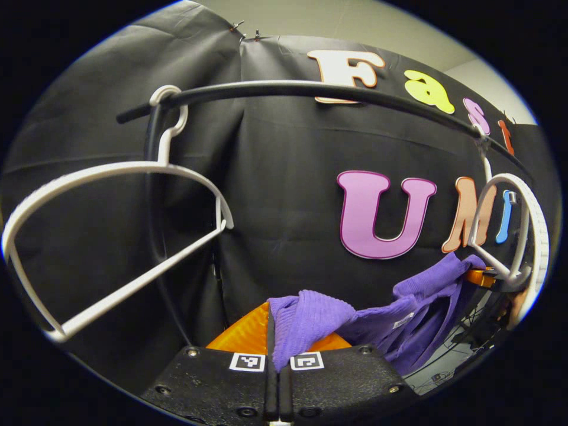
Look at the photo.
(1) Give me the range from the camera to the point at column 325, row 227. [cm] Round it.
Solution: I'd say 51 cm.
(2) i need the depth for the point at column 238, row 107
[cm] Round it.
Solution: I'd estimate 44 cm.
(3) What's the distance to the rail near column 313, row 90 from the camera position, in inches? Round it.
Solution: Approximately 5 in.
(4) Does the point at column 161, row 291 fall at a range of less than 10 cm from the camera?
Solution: no
